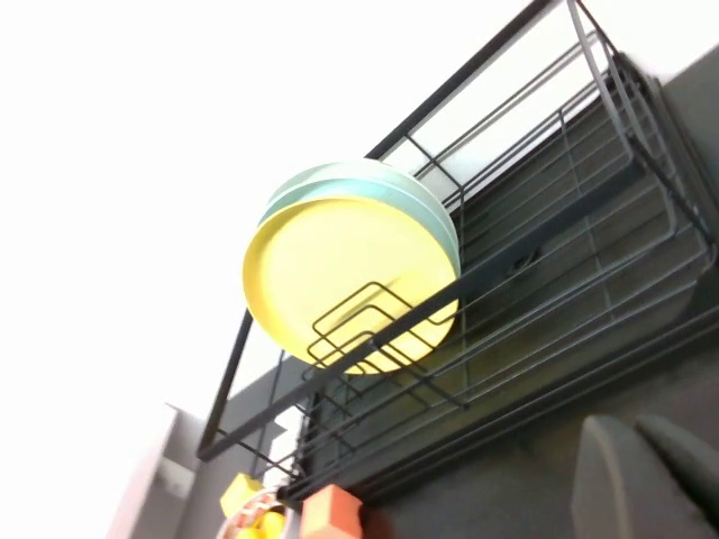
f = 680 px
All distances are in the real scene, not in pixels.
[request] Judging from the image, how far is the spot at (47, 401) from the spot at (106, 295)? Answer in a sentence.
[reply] The distance of the spot at (47, 401) from the spot at (106, 295) is about 27.6 cm.
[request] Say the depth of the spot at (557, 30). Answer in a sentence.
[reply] In camera coordinates, the spot at (557, 30) has a depth of 60.3 cm.
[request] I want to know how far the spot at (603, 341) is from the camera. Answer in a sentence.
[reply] The z-distance from the camera to the spot at (603, 341) is 45.3 cm.
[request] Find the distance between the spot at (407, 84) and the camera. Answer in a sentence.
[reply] As far as I can tell, the spot at (407, 84) is 65.2 cm from the camera.
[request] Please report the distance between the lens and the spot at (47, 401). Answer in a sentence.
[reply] From the viewpoint of this photo, the spot at (47, 401) is 103.6 cm away.
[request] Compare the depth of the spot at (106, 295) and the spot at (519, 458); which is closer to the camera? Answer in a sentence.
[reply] Out of the spot at (106, 295) and the spot at (519, 458), closest to the camera is the spot at (519, 458).
